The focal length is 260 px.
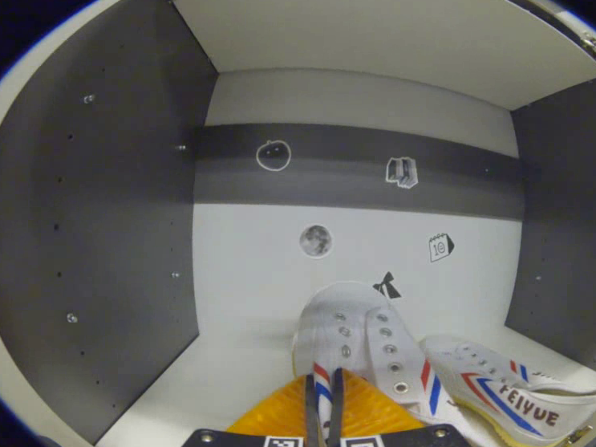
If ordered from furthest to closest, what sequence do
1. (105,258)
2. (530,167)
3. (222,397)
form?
(530,167)
(222,397)
(105,258)

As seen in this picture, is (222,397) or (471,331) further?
(471,331)

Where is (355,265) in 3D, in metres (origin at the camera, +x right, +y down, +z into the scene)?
(0.079, 0.065, 0.341)

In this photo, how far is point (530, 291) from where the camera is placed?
272 mm

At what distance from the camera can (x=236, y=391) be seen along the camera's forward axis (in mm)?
225

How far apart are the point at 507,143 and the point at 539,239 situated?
19.2 centimetres

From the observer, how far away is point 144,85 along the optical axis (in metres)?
0.159

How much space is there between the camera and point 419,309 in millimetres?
336

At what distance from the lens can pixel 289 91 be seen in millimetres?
329

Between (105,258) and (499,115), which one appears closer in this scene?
(105,258)

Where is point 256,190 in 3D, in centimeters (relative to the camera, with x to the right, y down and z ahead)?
(-5.6, -5.0, 33.6)

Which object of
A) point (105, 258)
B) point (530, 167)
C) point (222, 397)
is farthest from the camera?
point (530, 167)

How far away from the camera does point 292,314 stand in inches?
13.59

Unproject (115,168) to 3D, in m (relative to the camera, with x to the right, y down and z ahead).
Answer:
(-0.141, -0.051, 0.157)

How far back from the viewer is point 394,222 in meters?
0.335

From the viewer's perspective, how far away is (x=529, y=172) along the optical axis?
288 millimetres

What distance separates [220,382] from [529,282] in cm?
48.6

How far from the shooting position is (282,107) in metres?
0.330

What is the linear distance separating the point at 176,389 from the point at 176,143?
1.029ft

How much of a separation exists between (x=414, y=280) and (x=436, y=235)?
0.082 m

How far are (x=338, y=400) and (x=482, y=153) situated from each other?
419 millimetres

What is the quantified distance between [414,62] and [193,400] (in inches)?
21.76

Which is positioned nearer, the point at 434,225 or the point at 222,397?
the point at 222,397
